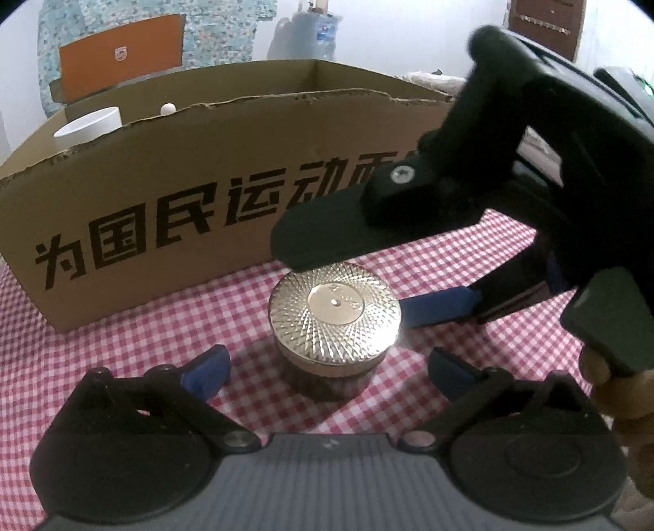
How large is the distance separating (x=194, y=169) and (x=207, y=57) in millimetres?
1813

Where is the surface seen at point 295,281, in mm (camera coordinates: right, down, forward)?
(-17, 1, 154)

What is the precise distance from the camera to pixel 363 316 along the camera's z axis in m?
0.142

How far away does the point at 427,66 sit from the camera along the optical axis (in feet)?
6.492

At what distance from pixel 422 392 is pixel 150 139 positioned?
0.201 m

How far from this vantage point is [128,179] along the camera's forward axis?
12.5 cm

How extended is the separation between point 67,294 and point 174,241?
87mm

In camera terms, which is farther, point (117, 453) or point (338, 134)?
point (338, 134)

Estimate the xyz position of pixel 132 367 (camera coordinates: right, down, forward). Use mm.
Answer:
(-124, 55, 157)

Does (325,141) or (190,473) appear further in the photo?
(325,141)

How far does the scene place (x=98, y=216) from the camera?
127 mm

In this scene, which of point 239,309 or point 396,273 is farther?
point 396,273

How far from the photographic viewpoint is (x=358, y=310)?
14.4 cm

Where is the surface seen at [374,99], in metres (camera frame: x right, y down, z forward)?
(0.027, -0.111, 0.164)

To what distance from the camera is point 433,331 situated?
0.653 ft

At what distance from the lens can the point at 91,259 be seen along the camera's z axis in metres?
0.140

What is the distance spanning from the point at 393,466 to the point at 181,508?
0.040m

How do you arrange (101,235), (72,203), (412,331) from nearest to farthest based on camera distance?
(72,203)
(101,235)
(412,331)

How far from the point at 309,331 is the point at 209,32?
1.904 meters

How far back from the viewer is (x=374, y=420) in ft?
0.503

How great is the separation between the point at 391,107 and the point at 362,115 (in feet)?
0.076

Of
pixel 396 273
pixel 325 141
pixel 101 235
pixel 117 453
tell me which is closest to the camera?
pixel 117 453

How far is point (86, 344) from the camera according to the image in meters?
0.157
